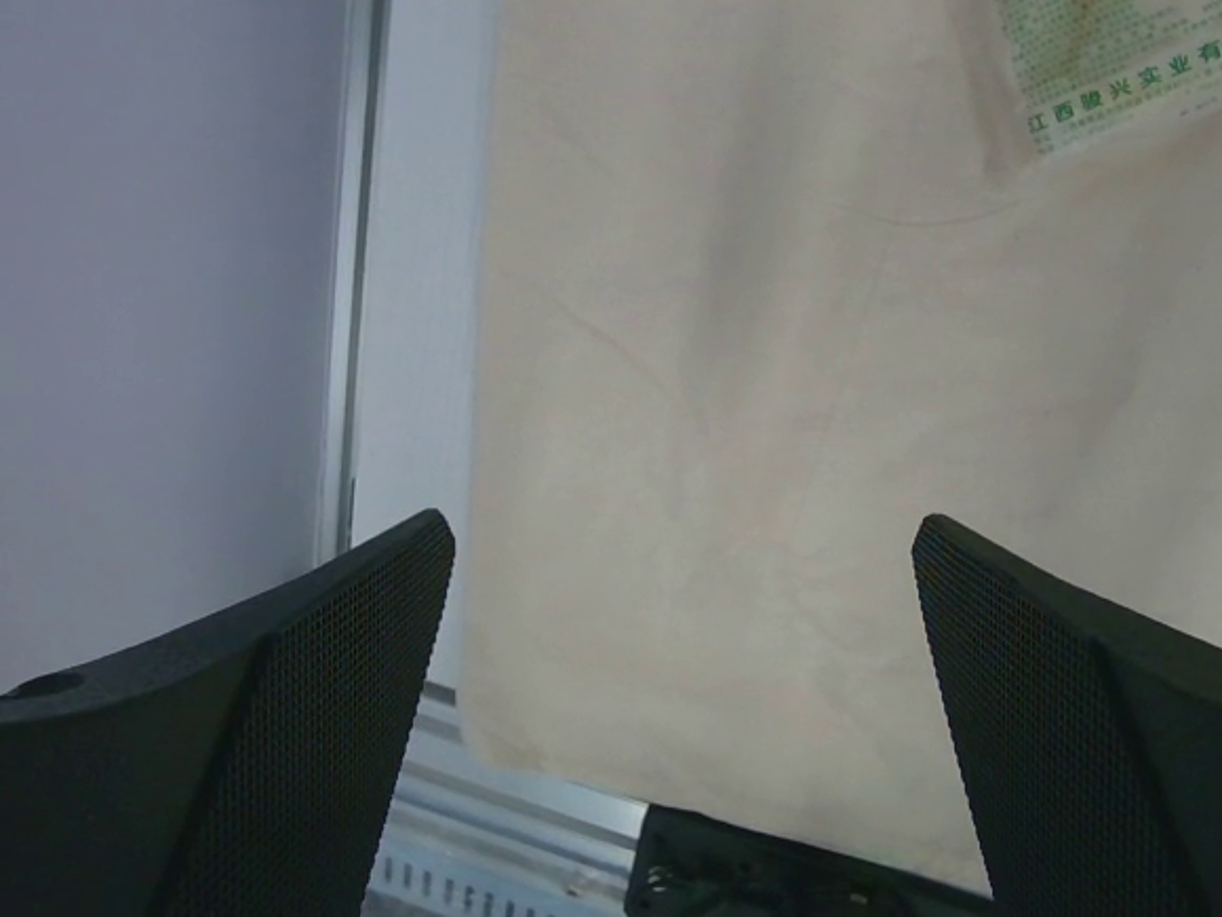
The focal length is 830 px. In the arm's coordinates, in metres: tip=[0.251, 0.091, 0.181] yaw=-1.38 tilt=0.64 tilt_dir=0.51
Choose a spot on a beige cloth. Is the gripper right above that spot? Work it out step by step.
Beige cloth: pixel (780, 332)
Spot straight below the gripper: (788, 361)
Gap right in the picture: about -0.003 m
Gap up in the picture: about 0.011 m
Picture right, in the arm's axes = (cos(yaw), sin(yaw)) = (cos(-1.38), sin(-1.38)) = (0.190, -0.982)
Picture up, in the arm's axes = (-sin(yaw), cos(yaw)) = (0.982, 0.190)
Move = gap right * picture right + gap up * picture up = -0.003 * (0.190, -0.982) + 0.011 * (0.982, 0.190) = (0.010, 0.005) m
Goal = tip + move = (0.251, 0.091) + (0.010, 0.005) = (0.261, 0.096) m
Distance to move = sqrt(0.010^2 + 0.005^2) = 0.011 m
Lined up (within 0.02 m)? 0.011 < 0.02, so yes
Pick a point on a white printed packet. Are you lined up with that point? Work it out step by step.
White printed packet: pixel (1134, 11)
Spot straight below the gripper: (788, 361)
Gap right in the picture: about 0.098 m
Gap up in the picture: about 0.109 m
Picture right, in the arm's axes = (cos(yaw), sin(yaw)) = (cos(-1.38), sin(-1.38)) = (0.190, -0.982)
Picture up, in the arm's axes = (-sin(yaw), cos(yaw)) = (0.982, 0.190)
Move = gap right * picture right + gap up * picture up = 0.098 * (0.190, -0.982) + 0.109 * (0.982, 0.190) = (0.126, -0.076) m
Goal = tip + move = (0.251, 0.091) + (0.126, -0.076) = (0.377, 0.015) m
Distance to move = sqrt(0.126^2 + (-0.076)^2) = 0.147 m
Lined up (within 0.02 m)? 0.147 >= 0.02, so no
